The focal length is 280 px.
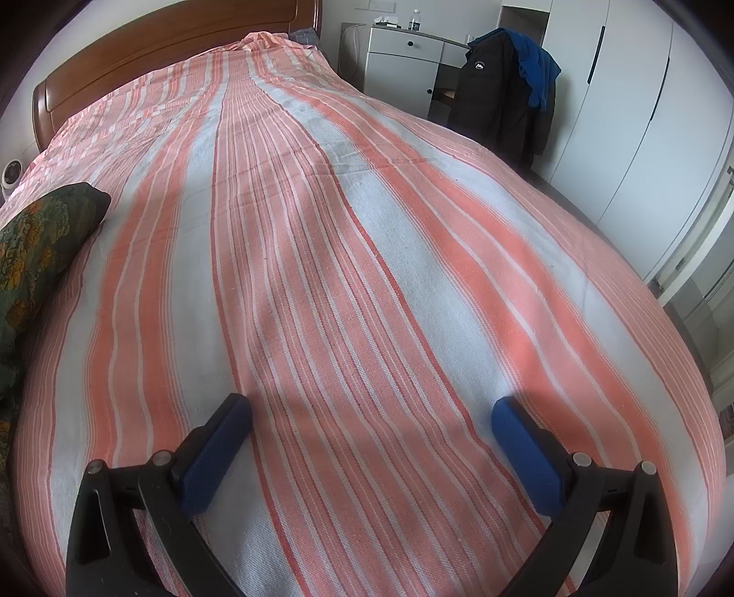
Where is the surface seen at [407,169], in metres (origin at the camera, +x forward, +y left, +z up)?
(0.187, -0.030, 0.108)

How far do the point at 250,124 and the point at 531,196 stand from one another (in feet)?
0.98

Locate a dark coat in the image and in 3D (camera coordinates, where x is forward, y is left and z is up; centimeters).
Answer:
(500, 92), at (91.9, -62.7, 105.4)

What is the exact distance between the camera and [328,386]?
0.10m

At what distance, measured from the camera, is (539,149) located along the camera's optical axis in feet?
4.02

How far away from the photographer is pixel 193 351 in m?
0.10

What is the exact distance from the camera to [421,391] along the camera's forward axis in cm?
10.2

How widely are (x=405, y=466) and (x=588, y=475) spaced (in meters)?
0.06

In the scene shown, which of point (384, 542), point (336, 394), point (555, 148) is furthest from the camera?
point (555, 148)

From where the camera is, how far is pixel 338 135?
21.5cm

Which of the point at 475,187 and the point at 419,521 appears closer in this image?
the point at 419,521

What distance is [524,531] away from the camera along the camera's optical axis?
0.233 ft

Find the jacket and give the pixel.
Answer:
(41, 239)

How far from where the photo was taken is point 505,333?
0.12 metres

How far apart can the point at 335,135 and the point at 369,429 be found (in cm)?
23.4

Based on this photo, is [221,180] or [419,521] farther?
[221,180]

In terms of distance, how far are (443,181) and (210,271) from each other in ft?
0.53

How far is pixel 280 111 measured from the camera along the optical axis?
274 mm

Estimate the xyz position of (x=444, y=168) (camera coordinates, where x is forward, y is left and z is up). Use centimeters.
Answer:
(19.4, -6.0, 11.5)
